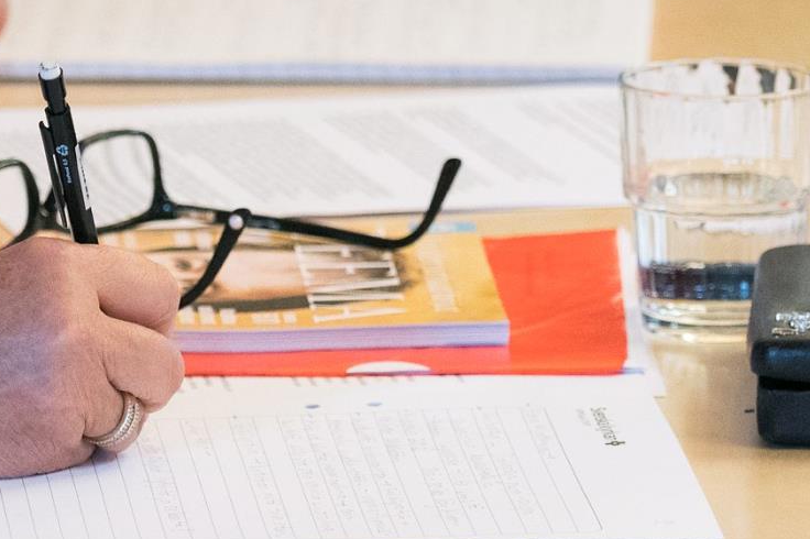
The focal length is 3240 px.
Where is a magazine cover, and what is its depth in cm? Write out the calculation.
Pixel: (331, 289)
Edge pixels: (109, 242), (501, 305)
Size in pixels = sqrt((501 - 109)**2 + (305 - 242)**2) = 397 px
Real size ~ 12.8 cm
Distance from the camera = focal length * real size / size in pixels = 3240 * 12.8 / 397 = 104.5 cm
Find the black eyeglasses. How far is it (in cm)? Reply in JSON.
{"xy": [150, 202], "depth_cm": 112.3}
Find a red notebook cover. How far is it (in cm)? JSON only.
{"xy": [527, 283], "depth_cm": 105.8}
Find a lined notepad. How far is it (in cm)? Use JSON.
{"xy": [302, 480], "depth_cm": 94.1}
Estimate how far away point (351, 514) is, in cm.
92.0
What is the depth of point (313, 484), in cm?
93.7
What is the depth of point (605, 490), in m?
0.930
